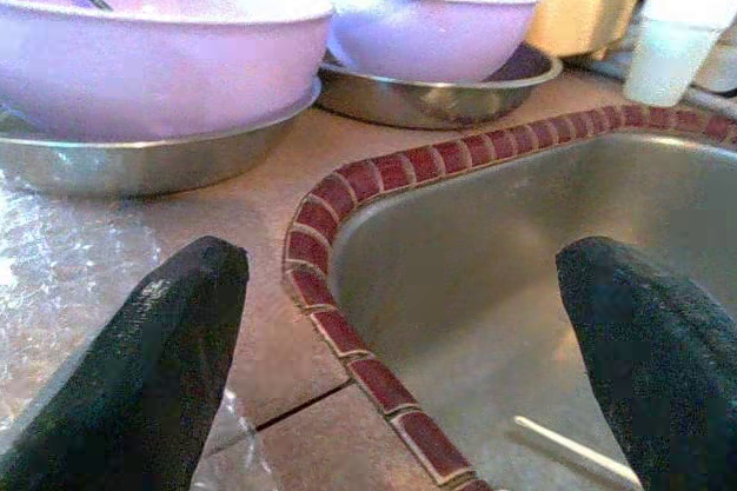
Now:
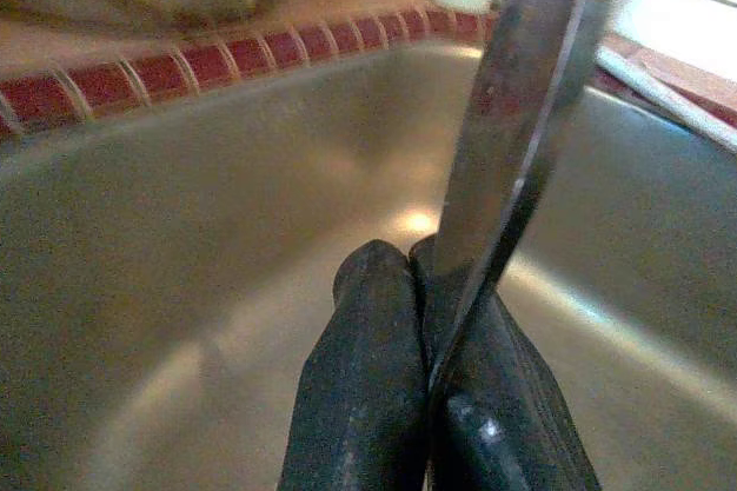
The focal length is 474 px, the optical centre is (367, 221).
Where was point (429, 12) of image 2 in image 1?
[624, 108]
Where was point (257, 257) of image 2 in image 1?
[477, 298]
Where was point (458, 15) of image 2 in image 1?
[650, 109]
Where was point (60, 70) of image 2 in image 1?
[400, 152]
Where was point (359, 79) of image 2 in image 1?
[570, 160]
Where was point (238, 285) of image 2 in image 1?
[462, 319]
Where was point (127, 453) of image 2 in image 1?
hidden
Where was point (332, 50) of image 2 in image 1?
[554, 138]
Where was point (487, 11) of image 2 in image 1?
[677, 105]
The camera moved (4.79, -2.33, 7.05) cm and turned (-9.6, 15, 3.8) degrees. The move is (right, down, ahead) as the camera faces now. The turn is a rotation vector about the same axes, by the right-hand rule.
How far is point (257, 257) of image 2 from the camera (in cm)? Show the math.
In image 1: (477, 298)
Lens distortion: small
Corrected for the turn = (477, 298) rotated by (9.6, -15, -3.8) degrees = (352, 213)
Parallax in x = 352 − 257 = 95 px
Pixels from centre = 352 − 367 = -15 px
Depth = (focal length × move right − pixels from centre × move ahead) / parallax = (474 × 4.79 − (-15) × 7.05) / 95 = (2270.46 − (-105.75)) / 95 = 2376.21 / 95 = 25.0 cm
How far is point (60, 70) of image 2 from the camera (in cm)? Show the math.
In image 1: (400, 152)
Lens distortion: small
Corrected for the turn = (400, 152) rotated by (9.6, -15, -3.8) degrees = (266, 68)
Parallax in x = 266 − 60 = 206 px
Pixels from centre = 266 − 367 = -101 px
Depth = (focal length × move right − pixels from centre × move ahead) / parallax = (474 × 4.79 − (-101) × 7.05) / 206 = (2270.46 − (-712.05)) / 206 = 2982.51 / 206 = 14.5 cm
